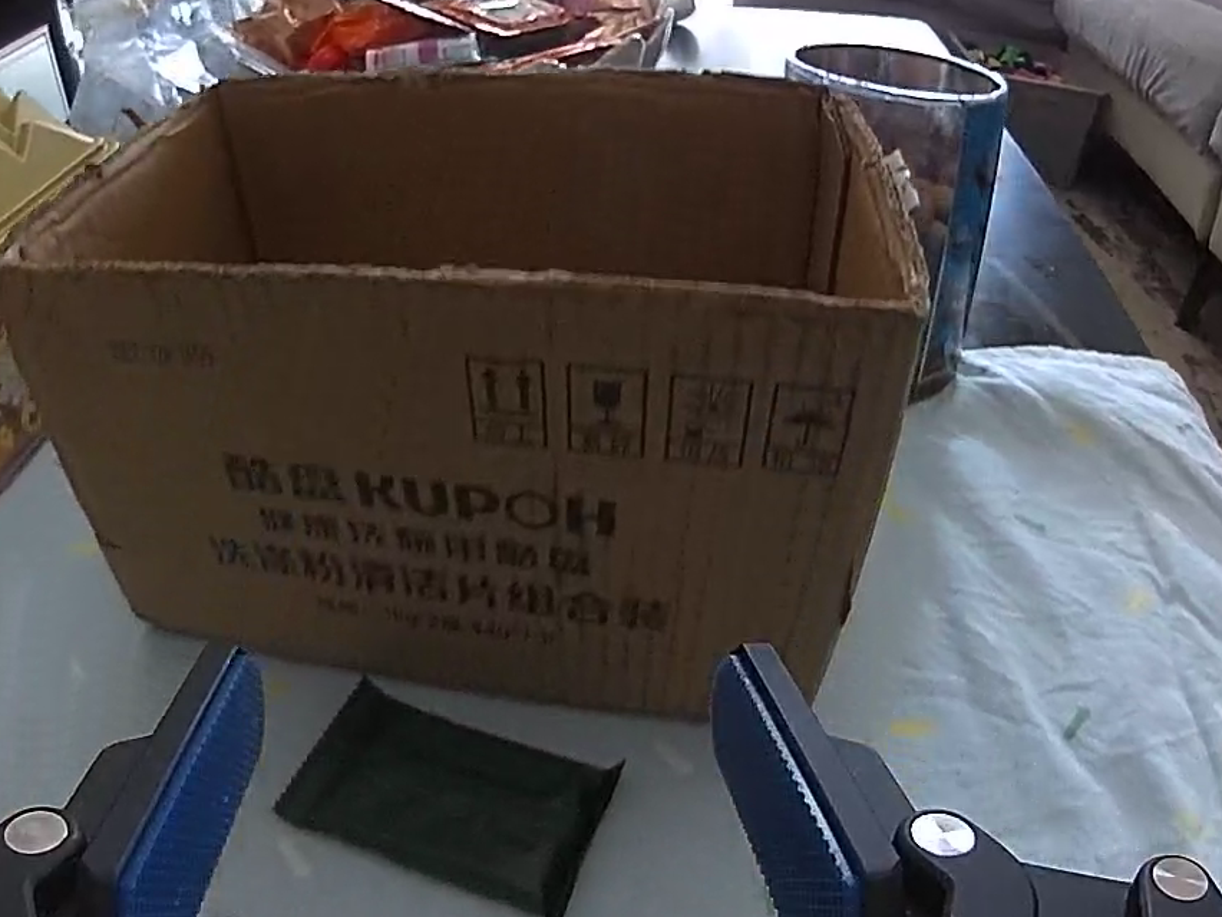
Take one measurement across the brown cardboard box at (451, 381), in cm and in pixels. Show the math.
Actual span: about 20.4 cm
Edges: (422, 679), (482, 73)
Apparent span = sqrt((482 - 422)^2 + (679 - 73)^2) = 609 px
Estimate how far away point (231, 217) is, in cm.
33.8
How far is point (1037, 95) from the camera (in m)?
1.308
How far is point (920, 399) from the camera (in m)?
0.362
